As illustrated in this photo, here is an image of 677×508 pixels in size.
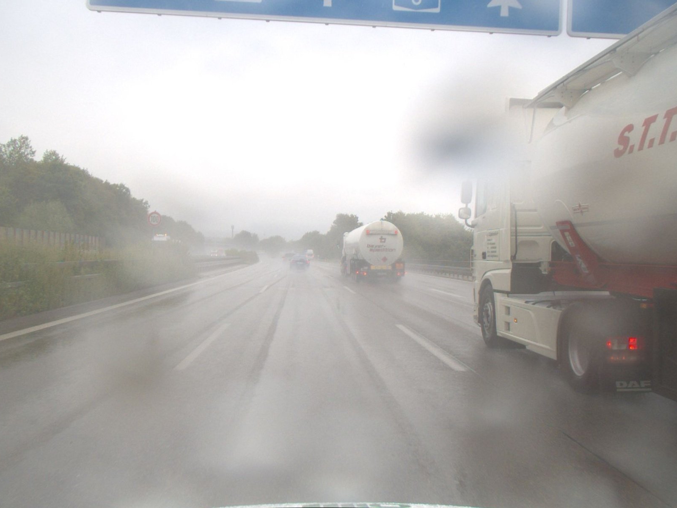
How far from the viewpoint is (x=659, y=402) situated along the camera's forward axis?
6326mm

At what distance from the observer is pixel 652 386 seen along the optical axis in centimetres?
640

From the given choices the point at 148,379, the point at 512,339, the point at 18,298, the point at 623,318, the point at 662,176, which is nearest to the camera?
the point at 662,176

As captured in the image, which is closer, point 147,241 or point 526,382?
point 526,382

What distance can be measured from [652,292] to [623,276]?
586 millimetres

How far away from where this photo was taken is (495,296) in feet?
37.7

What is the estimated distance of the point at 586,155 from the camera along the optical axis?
783 centimetres

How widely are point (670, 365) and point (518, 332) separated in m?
3.63

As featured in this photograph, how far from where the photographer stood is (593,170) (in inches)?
296

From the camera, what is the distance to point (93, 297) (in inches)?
798

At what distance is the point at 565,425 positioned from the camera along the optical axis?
21.2 ft

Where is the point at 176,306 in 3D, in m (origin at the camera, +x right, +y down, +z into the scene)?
(-8.50, 2.60, 35.58)

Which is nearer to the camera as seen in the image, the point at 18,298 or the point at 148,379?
the point at 18,298

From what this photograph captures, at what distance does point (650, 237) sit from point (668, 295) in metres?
0.67

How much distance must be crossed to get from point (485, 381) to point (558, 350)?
1046 millimetres

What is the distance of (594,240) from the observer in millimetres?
8178

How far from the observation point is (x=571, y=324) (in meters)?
8.23

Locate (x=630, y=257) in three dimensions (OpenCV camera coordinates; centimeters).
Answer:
(319, 3, 754)

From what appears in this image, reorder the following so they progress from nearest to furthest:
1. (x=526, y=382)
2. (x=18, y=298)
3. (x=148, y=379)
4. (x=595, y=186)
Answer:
(x=595, y=186) < (x=526, y=382) < (x=18, y=298) < (x=148, y=379)

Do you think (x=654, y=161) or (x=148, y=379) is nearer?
(x=654, y=161)

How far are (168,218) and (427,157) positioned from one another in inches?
911

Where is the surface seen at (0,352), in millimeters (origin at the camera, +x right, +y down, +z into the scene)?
(-7038, 1957, 14069)

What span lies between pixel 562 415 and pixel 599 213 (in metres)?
2.26
